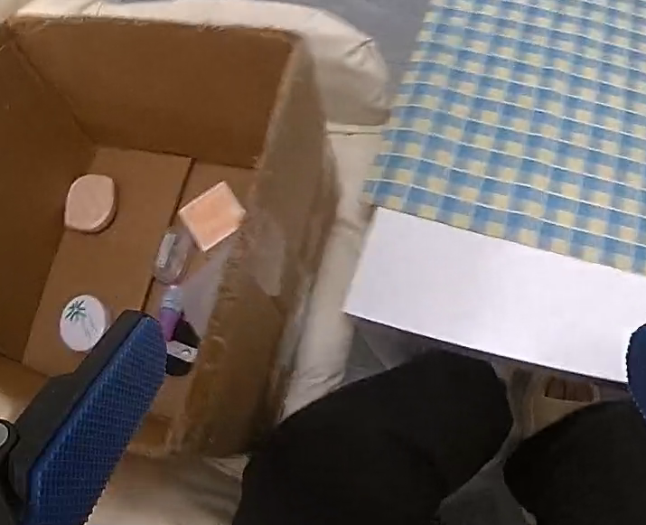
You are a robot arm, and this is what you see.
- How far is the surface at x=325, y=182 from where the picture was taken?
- About 453 millimeters.
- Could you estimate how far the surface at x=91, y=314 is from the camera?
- The camera is 506 millimeters from the surface at x=91, y=314.
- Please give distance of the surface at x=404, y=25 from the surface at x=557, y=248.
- About 802 millimeters.
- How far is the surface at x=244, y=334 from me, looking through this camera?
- I'd estimate 326 millimeters.
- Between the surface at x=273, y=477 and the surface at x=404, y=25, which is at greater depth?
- the surface at x=404, y=25
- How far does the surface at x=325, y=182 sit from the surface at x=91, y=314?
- Looks like 261 millimeters.
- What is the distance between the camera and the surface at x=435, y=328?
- That's 439 millimeters.
